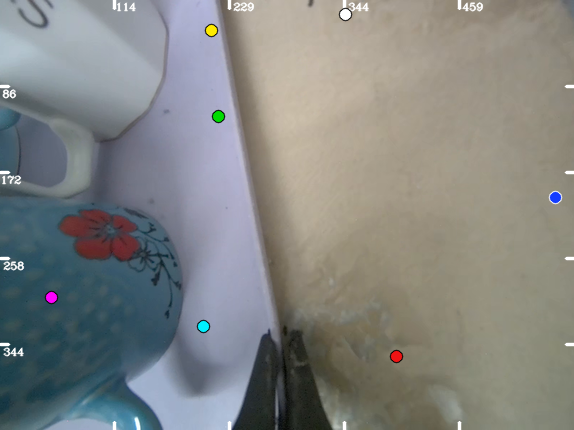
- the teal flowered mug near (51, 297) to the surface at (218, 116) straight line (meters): 0.09
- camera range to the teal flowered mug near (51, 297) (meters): 0.06
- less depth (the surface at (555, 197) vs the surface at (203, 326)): surface at (555, 197)
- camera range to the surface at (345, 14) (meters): 0.11
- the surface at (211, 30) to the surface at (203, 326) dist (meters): 0.14
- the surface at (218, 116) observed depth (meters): 0.12
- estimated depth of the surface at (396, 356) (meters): 0.09
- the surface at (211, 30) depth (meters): 0.12
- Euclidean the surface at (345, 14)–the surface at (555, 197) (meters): 0.10
